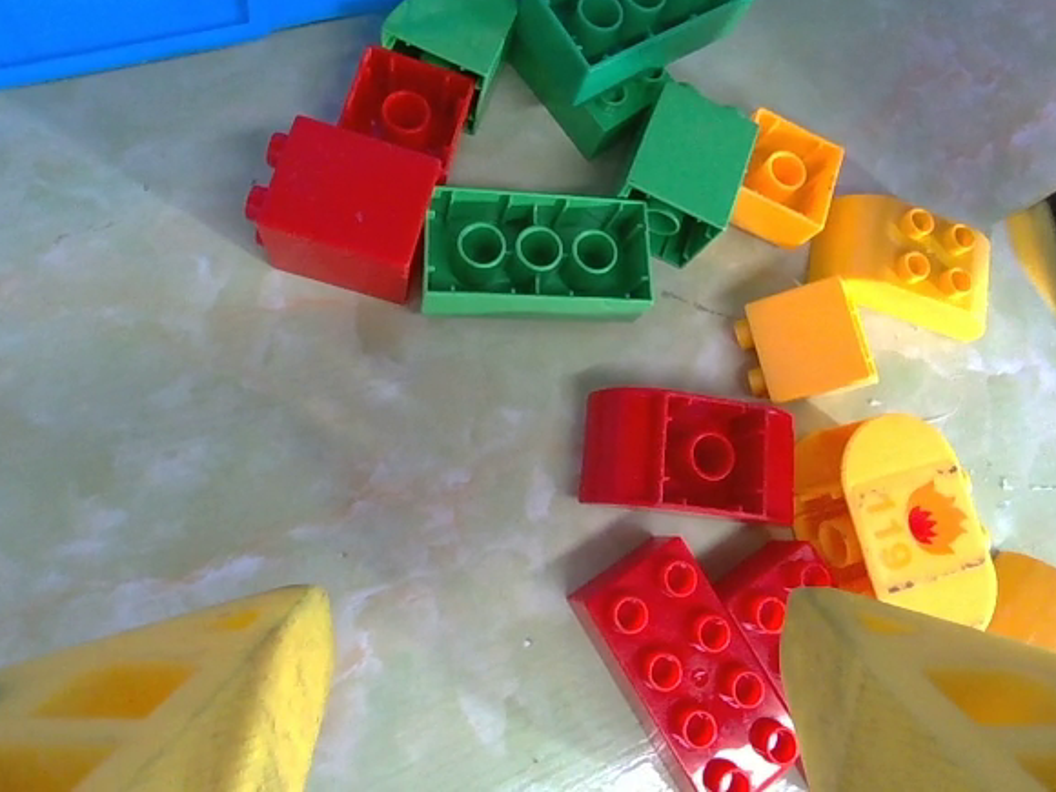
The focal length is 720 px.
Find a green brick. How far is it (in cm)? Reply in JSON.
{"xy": [696, 146], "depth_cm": 20.5}
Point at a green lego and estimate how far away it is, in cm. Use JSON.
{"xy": [505, 253], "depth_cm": 20.2}
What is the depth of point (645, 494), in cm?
18.8
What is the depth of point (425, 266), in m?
0.186
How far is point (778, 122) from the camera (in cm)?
22.6
